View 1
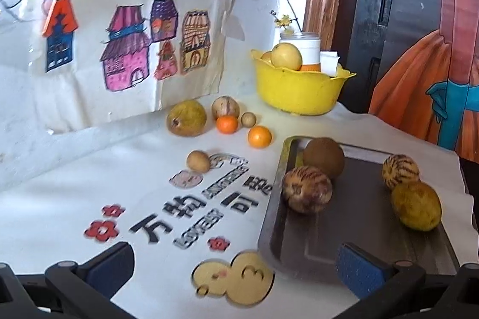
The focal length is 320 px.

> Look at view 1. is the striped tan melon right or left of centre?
Right
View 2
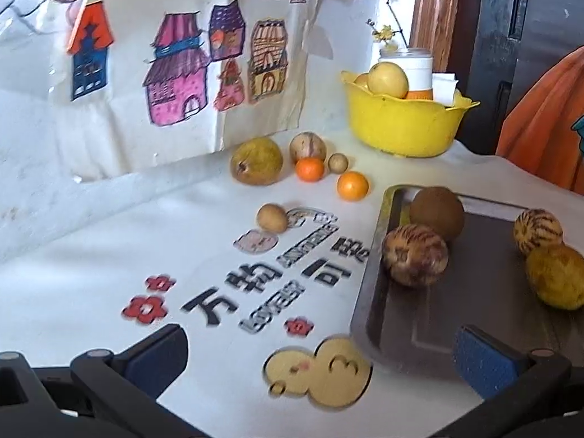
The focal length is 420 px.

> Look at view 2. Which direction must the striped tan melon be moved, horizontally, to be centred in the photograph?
Left
